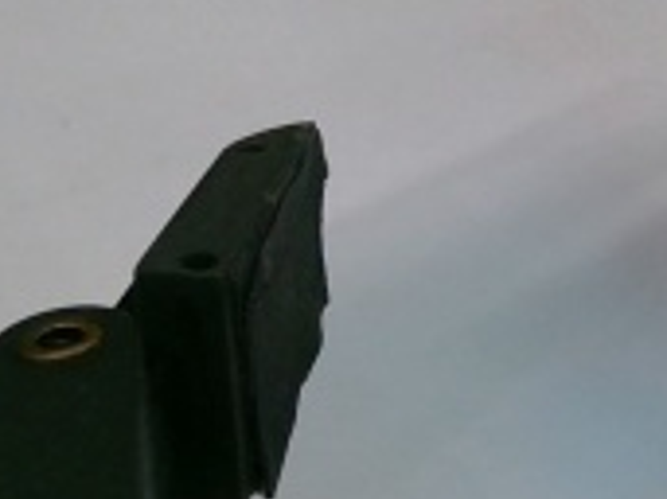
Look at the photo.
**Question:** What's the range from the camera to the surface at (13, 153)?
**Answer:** 28.6 centimetres

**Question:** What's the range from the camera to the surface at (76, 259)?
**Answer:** 26.4 centimetres

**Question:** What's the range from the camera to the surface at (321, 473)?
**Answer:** 23.3 centimetres

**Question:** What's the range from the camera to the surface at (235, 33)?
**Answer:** 34.1 centimetres

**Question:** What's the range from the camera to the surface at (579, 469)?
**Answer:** 24.2 centimetres

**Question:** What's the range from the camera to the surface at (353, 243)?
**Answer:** 28.3 centimetres

